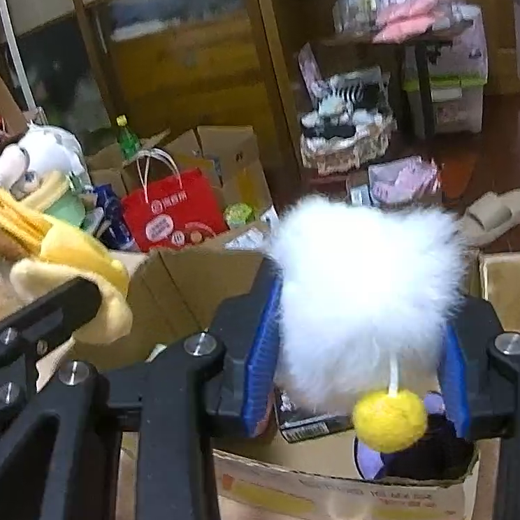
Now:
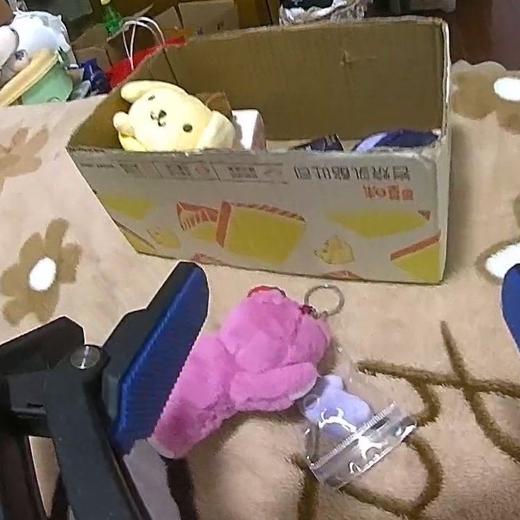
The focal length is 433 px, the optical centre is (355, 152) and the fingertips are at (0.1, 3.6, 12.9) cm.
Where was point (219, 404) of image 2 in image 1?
out of view
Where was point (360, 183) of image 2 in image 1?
[376, 497]
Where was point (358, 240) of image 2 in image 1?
[374, 517]
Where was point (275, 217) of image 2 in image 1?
[282, 494]
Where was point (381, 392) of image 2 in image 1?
out of view
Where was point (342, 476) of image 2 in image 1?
out of view
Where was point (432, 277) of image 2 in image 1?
out of view
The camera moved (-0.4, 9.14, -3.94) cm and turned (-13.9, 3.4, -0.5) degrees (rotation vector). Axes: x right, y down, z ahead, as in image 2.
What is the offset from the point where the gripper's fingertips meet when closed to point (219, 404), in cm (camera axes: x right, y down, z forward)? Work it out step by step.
Same point in image 1: out of view, so can't triangulate
Depth: about 18.2 cm
Right of the camera: about -6.8 cm
Down from the camera: about 12.6 cm
From the fingertips = (right, down, depth) - fingertips = (-6.8, 12.6, 18.2) - (0.1, 3.6, 12.9) = (-6.9, 9.0, 5.3) cm
Between the fingers? no
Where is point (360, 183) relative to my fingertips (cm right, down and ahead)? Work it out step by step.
Same point in image 1: (376, 497)
Lens distortion: too large to triangulate
Depth: about 20.7 cm
Right of the camera = (x - centre x) * depth / focal length = (360 - 355) * 20.7 / 433 = 0.2 cm
Down from the camera = (y - centre y) * depth / focal length = (183 - 152) * 20.7 / 433 = 1.5 cm
From the fingertips = (right, down, depth) - fingertips = (0.2, 1.5, 20.7) - (0.1, 3.6, 12.9) = (0.1, -2.1, 7.8) cm
Between the fingers? no
